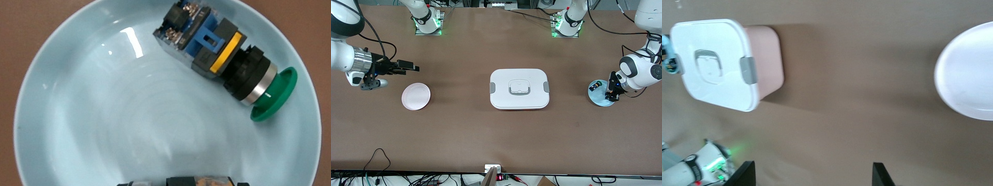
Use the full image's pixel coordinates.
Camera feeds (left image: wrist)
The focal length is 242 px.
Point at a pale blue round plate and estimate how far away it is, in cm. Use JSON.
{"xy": [73, 136], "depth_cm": 16.1}
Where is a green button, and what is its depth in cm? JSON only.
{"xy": [226, 61], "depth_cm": 12.4}
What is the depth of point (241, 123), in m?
0.164
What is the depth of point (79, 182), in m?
0.164
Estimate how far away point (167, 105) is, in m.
0.162
